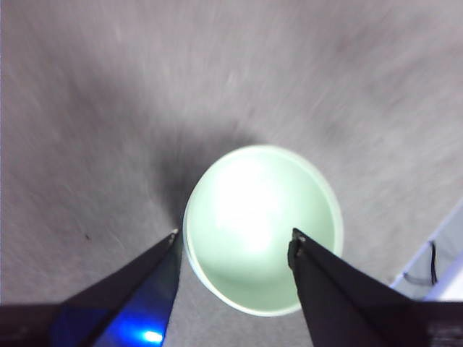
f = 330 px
Operator: To get my fingers lined up with the top green bowl at [262, 228], which way and how far do I move sideways (millimetres)? A rough figure will do.
Robot: right 27 millimeters
Operator: Estimate how much forward motion is left before the fingertips draw level with the top green bowl at [262, 228]. In millimetres, please. A rough figure will do.
Robot: roughly 191 millimeters
